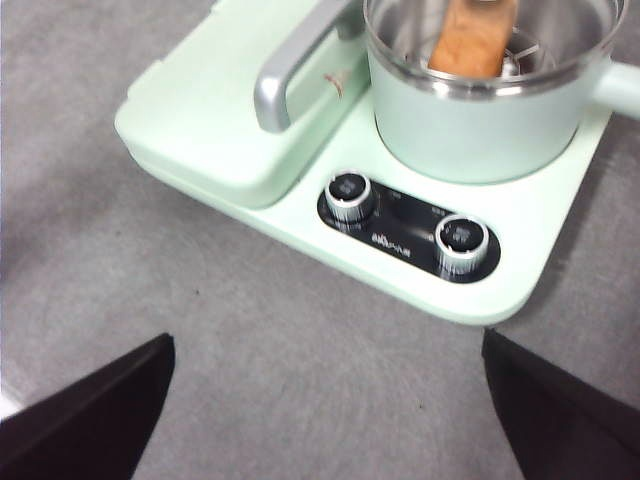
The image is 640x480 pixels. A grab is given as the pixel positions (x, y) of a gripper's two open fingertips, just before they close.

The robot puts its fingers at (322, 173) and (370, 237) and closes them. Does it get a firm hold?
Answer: Yes

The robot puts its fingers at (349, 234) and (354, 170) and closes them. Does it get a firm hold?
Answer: No

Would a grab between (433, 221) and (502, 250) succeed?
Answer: Yes

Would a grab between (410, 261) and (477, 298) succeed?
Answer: No

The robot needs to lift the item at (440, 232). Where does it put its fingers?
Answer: [[417, 238], [504, 255]]

